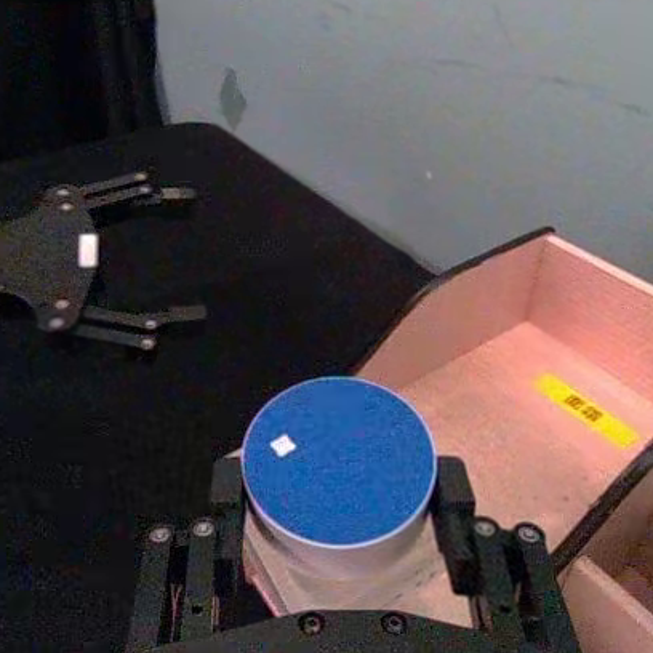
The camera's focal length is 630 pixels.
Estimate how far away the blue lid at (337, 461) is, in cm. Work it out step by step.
True size ≈ 4.5 cm
Opposite edges: (242, 461), (434, 461)
Size in the image = 434 - 242 = 192 px
Distance = focal length * true size / size in the image = 630 * 4.5 / 192 = 14.8 cm
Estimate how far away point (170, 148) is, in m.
0.754
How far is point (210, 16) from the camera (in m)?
0.727
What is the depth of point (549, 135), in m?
0.393
